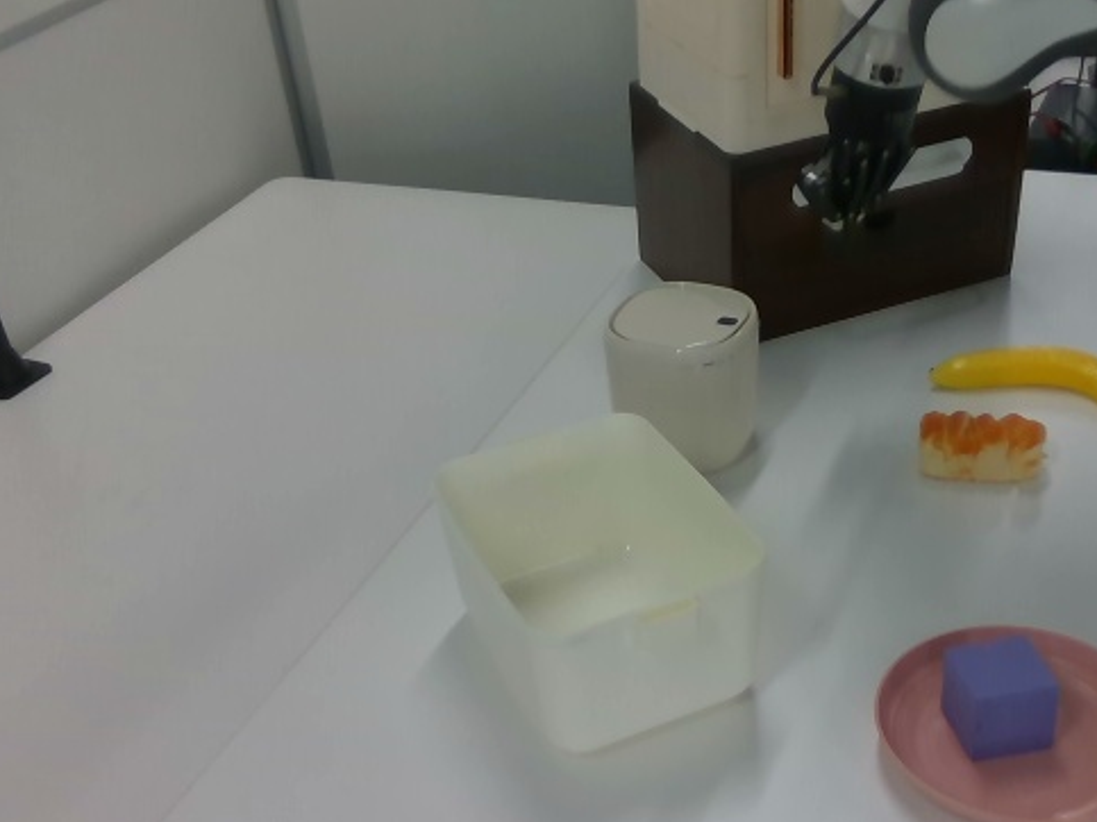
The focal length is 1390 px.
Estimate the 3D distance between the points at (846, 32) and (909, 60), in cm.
5.4
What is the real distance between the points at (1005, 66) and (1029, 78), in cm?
2.3
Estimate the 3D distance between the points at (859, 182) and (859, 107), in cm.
8.0
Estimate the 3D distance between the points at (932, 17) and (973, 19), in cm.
3.0
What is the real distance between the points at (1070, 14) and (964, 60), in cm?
7.4
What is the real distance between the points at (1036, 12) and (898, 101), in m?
0.201
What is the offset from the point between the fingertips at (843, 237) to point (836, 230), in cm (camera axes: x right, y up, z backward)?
-0.9, 0.2, 1.9
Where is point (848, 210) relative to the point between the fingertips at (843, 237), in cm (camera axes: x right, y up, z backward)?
-0.3, 1.5, 4.4
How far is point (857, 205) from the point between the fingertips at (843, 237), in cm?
4.7
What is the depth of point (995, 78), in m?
0.950
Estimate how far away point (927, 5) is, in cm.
94.8
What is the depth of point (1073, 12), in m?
0.906
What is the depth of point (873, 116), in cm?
111.8
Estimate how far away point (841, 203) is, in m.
1.194
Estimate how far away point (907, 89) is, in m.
1.107
